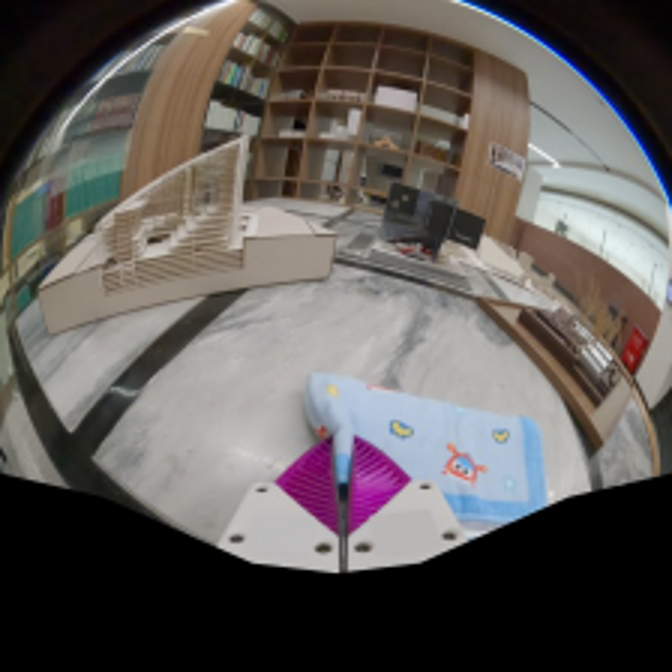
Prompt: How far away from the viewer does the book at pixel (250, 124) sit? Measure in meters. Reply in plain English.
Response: Around 1.937m.

